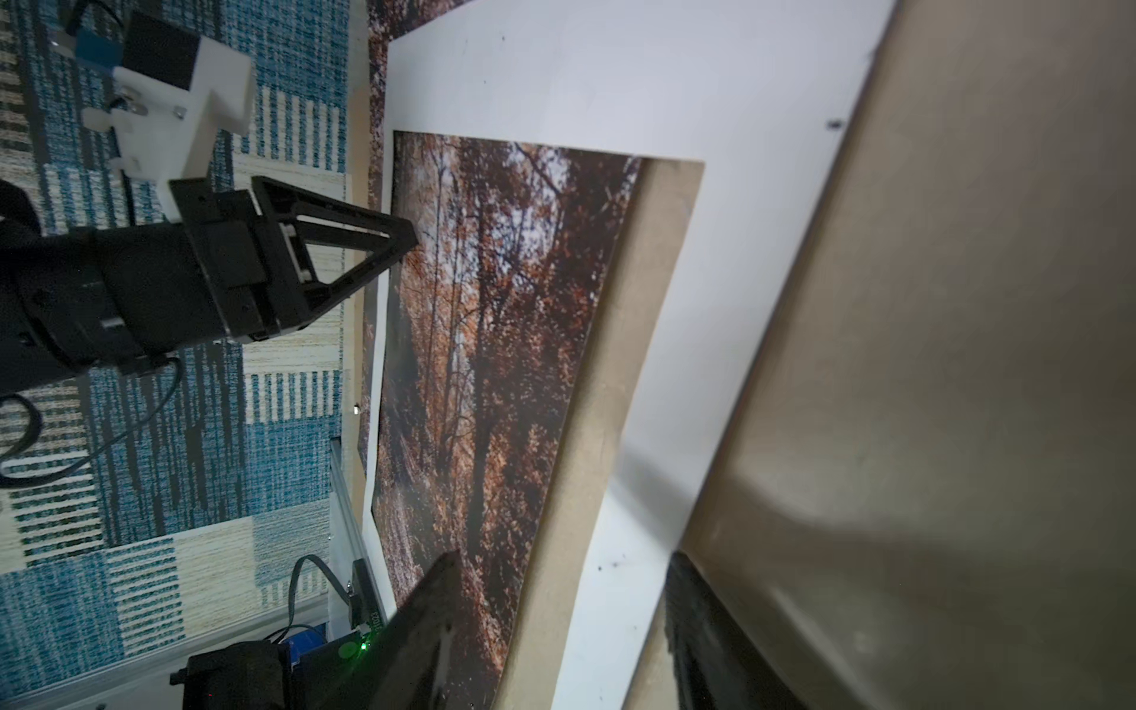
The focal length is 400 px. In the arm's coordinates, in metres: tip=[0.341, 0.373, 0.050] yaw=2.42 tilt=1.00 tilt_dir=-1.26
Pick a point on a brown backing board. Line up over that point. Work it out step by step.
Brown backing board: at (620, 368)
Spot straight below the gripper: (648, 537)
Offset right in the picture ≈ -0.009 m
Offset up in the picture ≈ 0.045 m
Picture right, in the arm's axes = (cos(yaw), sin(yaw)) = (cos(2.42), sin(2.42)) = (-0.751, 0.661)
Picture up, in the arm's axes = (-sin(yaw), cos(yaw)) = (-0.661, -0.751)
Move = offset right * picture right + offset up * picture up = -0.009 * (-0.751, 0.661) + 0.045 * (-0.661, -0.751) = (-0.023, -0.040) m
Target = tip + move = (0.341, 0.373) + (-0.023, -0.040) = (0.318, 0.333) m
Distance to move = sqrt((-0.023)^2 + (-0.040)^2) = 0.046 m
Already lined up (within 0.02 m)? 0.046 >= 0.02, so no
